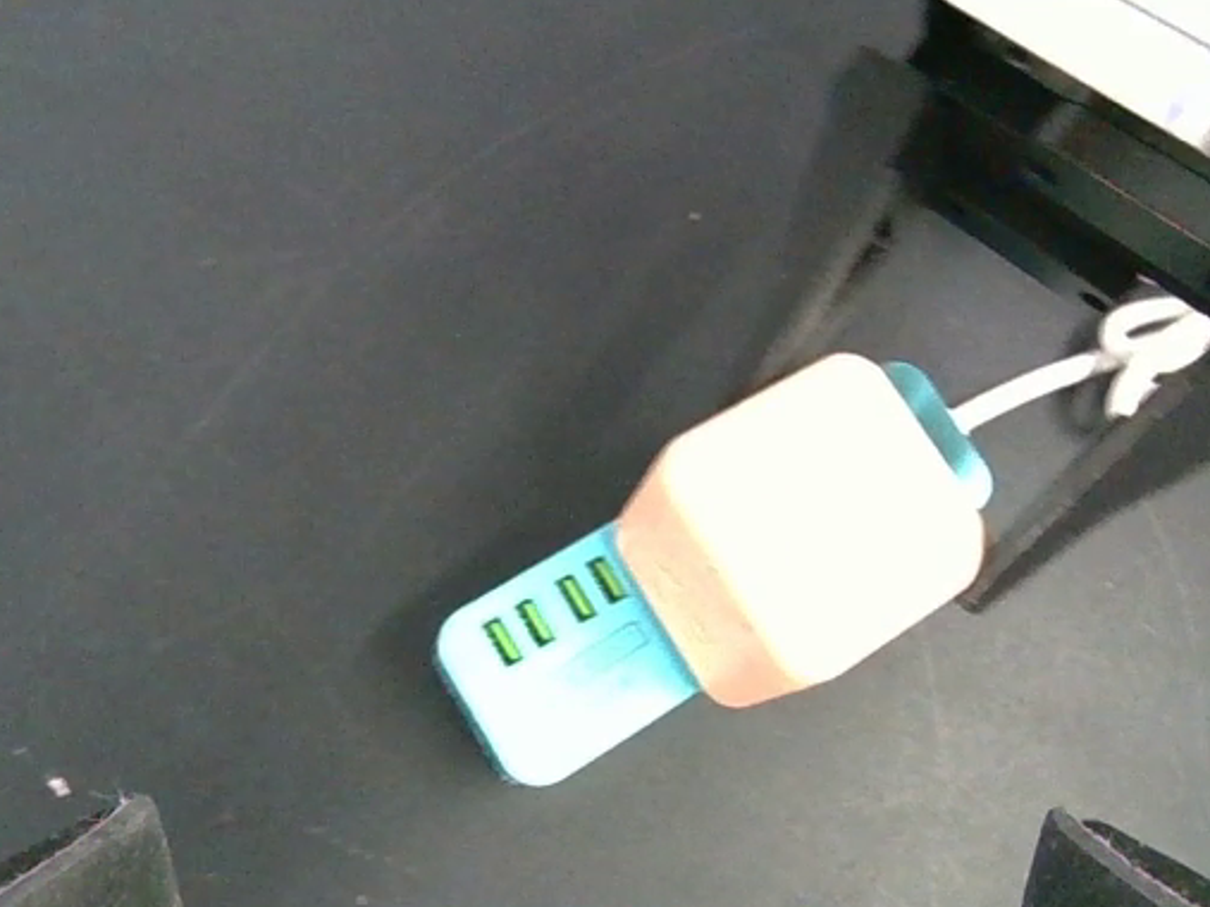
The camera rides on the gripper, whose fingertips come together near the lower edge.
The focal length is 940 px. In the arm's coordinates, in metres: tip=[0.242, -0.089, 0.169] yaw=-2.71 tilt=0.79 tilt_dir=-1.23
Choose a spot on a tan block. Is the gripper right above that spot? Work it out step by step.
Tan block: at (803, 523)
Going straight down, the gripper lands at: (548, 873)
Offset right in the image ~ 0.045 m
Offset up in the image ~ 0.065 m
Image right, in the arm's axes = (cos(yaw), sin(yaw)) = (cos(-2.71), sin(-2.71)) = (-0.908, -0.418)
Image up, in the arm's axes = (-sin(yaw), cos(yaw)) = (0.418, -0.908)
Move = offset right * image right + offset up * image up = 0.045 * (-0.908, -0.418) + 0.065 * (0.418, -0.908) = (-0.014, -0.078) m
New position = tip + move = (0.242, -0.089) + (-0.014, -0.078) = (0.228, -0.167) m
Distance to move = sqrt((-0.014)**2 + (-0.078)**2) = 0.079 m
Lined up (within 0.02 m)? 0.079 >= 0.02, so no
